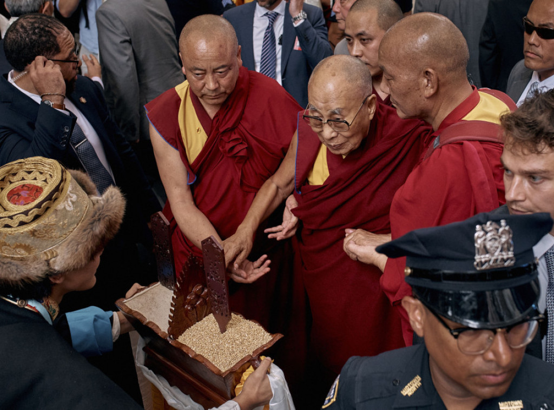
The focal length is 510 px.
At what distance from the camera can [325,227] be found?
2.44 m

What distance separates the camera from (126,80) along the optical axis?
4051 millimetres

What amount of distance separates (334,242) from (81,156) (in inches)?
57.5

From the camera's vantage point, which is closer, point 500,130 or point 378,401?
point 378,401

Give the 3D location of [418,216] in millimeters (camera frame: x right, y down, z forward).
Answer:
(517, 41, 1854)

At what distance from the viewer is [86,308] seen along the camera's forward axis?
2129mm

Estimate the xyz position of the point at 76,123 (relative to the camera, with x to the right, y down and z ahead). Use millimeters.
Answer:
(-1088, -444, 2748)

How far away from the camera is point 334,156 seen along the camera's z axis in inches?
94.7

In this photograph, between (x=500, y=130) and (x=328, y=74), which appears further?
(x=328, y=74)

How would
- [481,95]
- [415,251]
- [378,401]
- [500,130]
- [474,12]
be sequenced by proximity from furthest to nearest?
[474,12], [481,95], [500,130], [378,401], [415,251]

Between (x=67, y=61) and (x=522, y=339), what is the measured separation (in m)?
2.56

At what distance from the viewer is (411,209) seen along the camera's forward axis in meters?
1.88

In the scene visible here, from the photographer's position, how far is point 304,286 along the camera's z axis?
2805mm

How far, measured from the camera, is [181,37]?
245cm

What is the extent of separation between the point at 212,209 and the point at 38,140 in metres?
0.91

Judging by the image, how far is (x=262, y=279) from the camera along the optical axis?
2.75 m

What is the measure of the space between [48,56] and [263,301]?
1.73m

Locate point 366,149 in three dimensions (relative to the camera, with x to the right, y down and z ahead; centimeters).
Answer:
(41, -26, 235)

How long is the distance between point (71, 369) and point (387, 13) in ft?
7.89

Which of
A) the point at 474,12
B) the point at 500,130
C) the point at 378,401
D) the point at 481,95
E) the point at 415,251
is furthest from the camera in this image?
the point at 474,12

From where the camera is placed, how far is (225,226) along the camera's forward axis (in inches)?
107

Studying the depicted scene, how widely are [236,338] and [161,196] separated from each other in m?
2.98

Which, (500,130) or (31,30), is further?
(31,30)
